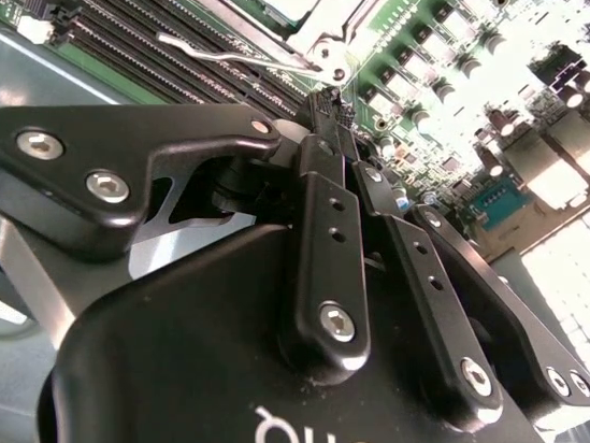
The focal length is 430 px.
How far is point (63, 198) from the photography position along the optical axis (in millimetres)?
70

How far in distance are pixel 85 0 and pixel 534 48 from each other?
0.179 metres

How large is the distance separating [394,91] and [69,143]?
0.454 ft

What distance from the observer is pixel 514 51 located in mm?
177

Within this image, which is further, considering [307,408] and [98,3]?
[98,3]

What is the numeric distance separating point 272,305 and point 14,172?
49 mm

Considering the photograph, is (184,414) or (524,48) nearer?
(184,414)

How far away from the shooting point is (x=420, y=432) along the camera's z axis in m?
0.070

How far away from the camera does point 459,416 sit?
7.1cm

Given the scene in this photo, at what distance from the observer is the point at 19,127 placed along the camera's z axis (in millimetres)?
77

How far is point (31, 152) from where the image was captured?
7.4 cm

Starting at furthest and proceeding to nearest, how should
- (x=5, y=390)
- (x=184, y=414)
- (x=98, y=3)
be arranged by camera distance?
(x=98, y=3)
(x=5, y=390)
(x=184, y=414)

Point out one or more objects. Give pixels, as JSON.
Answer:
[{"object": "thin silver wire", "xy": [241, 58]}]

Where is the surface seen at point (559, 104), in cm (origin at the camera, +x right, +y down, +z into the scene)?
(12.0, -5.3, 19.3)

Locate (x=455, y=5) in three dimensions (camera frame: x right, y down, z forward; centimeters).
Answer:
(6.2, -8.3, 16.4)

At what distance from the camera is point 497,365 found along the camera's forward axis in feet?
0.329

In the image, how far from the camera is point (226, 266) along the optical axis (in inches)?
3.16
